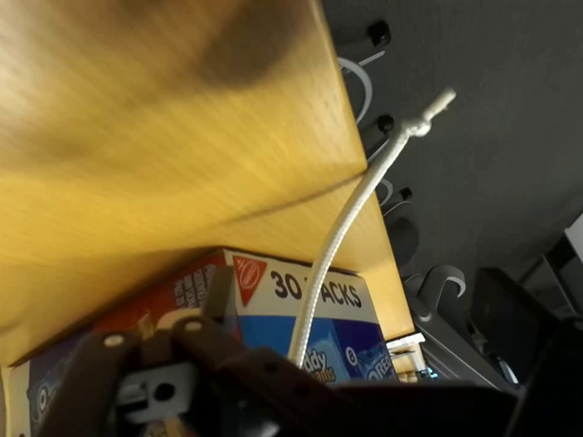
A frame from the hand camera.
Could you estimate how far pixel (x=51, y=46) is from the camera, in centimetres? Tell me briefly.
Along the camera's viewing axis, pixel (x=51, y=46) is 10.9 cm out.
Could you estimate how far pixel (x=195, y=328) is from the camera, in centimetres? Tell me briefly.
Pixel (x=195, y=328) sits 11.3 cm from the camera.
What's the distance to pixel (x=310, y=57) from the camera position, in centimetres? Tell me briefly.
In camera coordinates, pixel (x=310, y=57) has a depth of 13.9 cm.
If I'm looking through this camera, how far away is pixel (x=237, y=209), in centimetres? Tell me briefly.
Looking through the camera, pixel (x=237, y=209) is about 21.7 cm away.
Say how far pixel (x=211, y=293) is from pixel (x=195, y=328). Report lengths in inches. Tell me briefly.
The distance of pixel (x=211, y=293) from pixel (x=195, y=328) is about 0.9 in.
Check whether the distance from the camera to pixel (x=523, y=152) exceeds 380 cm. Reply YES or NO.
NO
